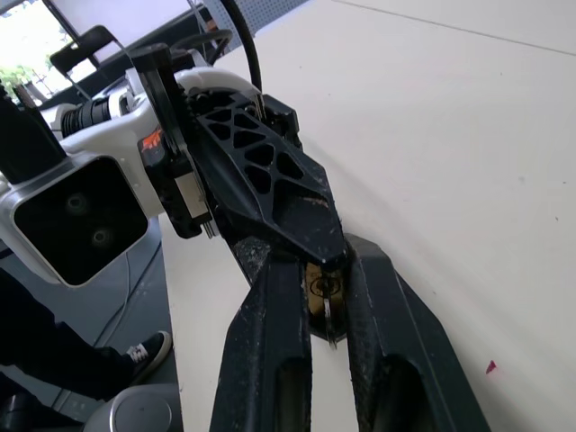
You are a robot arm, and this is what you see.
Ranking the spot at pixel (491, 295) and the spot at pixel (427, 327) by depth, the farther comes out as the spot at pixel (491, 295).
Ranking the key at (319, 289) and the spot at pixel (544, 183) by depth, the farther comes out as the spot at pixel (544, 183).
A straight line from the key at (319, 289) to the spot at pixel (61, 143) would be 0.114 m long.
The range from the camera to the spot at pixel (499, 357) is 0.144 m.
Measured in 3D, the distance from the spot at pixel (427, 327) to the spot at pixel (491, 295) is 0.123 m.
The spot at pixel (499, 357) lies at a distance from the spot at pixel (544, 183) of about 0.104 m.
